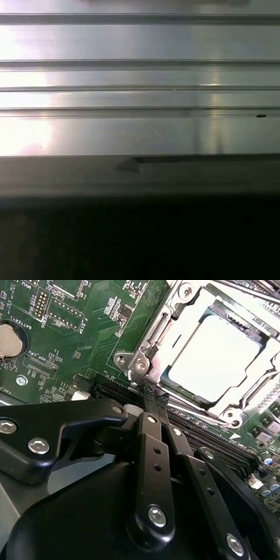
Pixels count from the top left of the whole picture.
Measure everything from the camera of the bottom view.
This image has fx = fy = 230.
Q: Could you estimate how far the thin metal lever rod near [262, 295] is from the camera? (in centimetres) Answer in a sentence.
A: I'd estimate 12.4 cm.
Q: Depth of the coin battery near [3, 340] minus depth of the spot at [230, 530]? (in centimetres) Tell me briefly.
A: Roughly 6.4 cm farther from the camera.
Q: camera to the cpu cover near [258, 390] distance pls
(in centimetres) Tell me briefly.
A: 15.0 cm, roughly.
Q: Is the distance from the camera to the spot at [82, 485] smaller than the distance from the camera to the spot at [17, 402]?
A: yes
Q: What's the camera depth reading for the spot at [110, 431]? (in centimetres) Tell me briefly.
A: About 10.6 cm.
